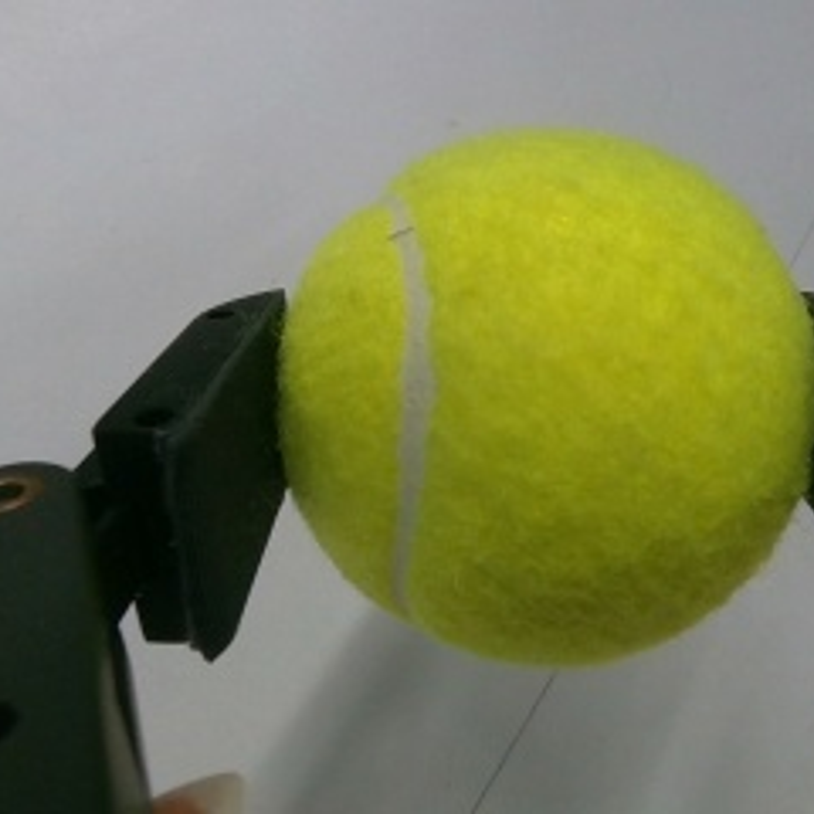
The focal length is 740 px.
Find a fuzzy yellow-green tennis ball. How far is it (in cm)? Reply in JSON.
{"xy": [547, 344], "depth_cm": 7.8}
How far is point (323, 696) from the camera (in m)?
0.153
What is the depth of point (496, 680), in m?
0.161
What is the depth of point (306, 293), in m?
0.095
